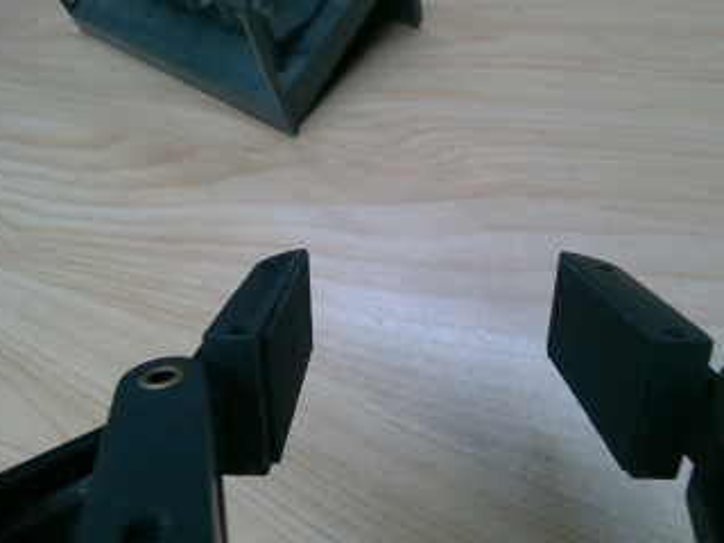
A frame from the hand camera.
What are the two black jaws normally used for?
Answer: gripping and picking up objects
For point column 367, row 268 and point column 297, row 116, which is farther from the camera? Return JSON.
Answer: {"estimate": "point column 297, row 116"}
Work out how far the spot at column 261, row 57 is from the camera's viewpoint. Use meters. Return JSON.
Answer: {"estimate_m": 0.195}
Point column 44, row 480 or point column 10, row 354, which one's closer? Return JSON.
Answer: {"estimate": "point column 44, row 480"}
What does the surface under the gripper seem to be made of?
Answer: light wood or wood-look laminate
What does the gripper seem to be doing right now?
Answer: hovering open over the table, holding nothing
